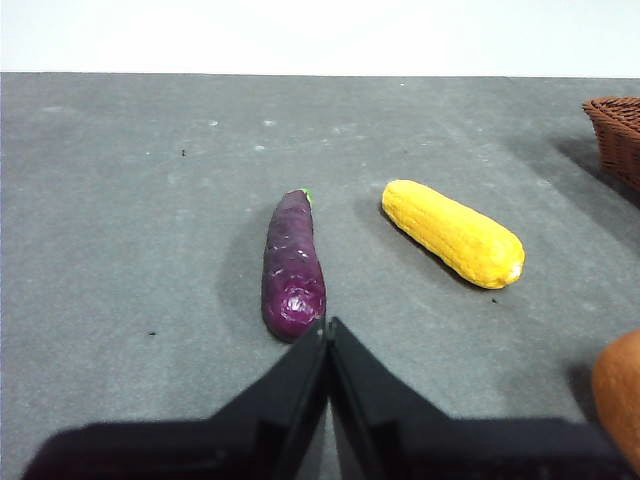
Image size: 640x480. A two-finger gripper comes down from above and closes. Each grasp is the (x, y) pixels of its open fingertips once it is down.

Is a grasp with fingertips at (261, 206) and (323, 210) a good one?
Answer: No

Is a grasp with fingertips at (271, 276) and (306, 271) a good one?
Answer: No

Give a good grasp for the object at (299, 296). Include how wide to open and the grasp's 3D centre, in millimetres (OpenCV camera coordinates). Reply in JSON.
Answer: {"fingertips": [[253, 255], [326, 257]], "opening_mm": 51, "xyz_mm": [-26, 11, 315]}

